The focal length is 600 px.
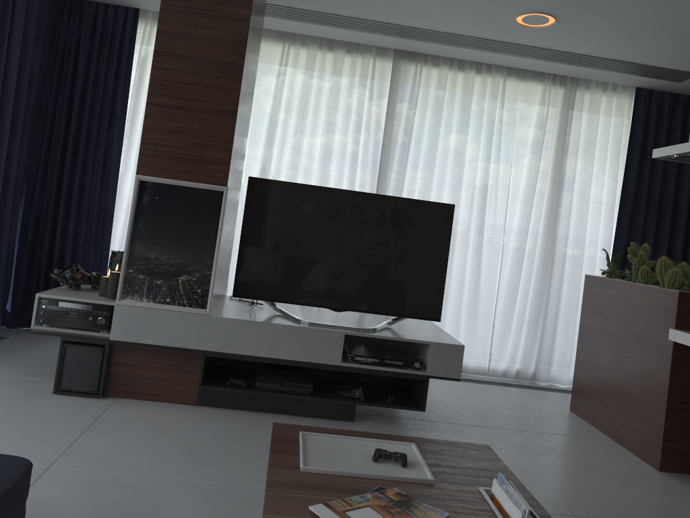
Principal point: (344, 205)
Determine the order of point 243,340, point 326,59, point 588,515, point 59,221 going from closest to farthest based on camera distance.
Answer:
point 588,515 < point 243,340 < point 59,221 < point 326,59

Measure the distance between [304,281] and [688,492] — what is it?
2217mm

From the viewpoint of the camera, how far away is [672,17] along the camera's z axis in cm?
352

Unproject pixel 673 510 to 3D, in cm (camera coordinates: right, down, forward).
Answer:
(148, 137, 267)

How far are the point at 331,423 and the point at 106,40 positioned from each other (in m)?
3.35

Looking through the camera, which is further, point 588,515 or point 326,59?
point 326,59

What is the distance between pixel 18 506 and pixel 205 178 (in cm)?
193

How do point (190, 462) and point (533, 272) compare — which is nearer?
point (190, 462)

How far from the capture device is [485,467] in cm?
198

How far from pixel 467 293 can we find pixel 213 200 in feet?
8.23

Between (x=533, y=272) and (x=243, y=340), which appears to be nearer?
(x=243, y=340)

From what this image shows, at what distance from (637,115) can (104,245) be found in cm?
447

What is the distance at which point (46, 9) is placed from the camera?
4.46m

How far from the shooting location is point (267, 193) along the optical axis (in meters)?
3.45

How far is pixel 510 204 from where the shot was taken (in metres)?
4.94

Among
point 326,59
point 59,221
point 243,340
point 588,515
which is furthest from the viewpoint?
point 326,59

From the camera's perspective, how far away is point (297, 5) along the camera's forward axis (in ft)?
13.6

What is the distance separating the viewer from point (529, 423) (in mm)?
3737

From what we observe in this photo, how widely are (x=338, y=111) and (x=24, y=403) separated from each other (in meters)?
3.04

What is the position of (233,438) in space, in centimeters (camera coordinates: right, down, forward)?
(-53, 111, 284)

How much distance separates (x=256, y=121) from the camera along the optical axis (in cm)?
480

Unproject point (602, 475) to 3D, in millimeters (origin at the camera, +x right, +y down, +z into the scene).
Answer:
(1297, 1358, 3004)

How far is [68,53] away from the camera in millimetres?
4600
